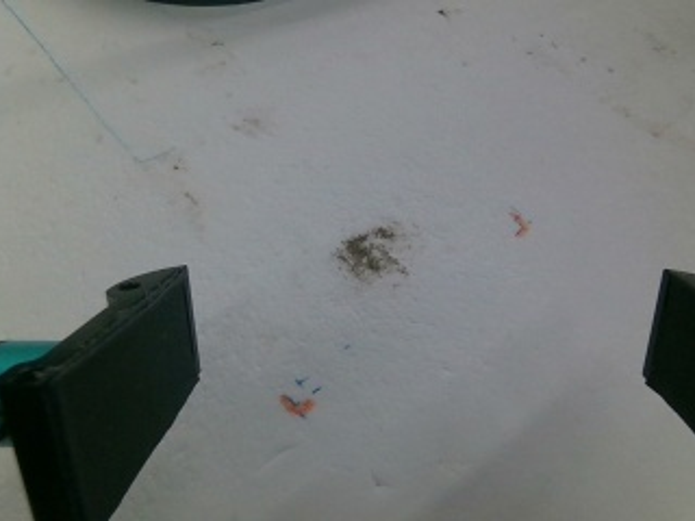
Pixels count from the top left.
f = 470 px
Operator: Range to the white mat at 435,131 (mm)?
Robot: 190
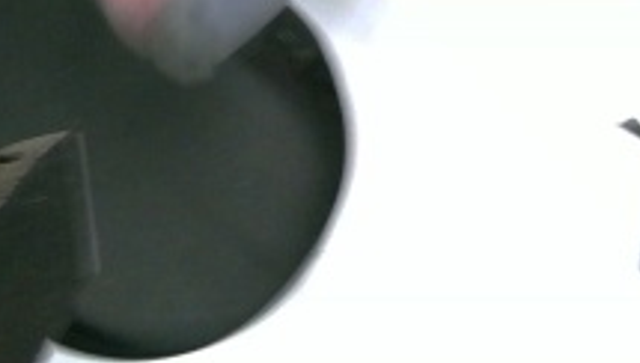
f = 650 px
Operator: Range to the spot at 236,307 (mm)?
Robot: 244
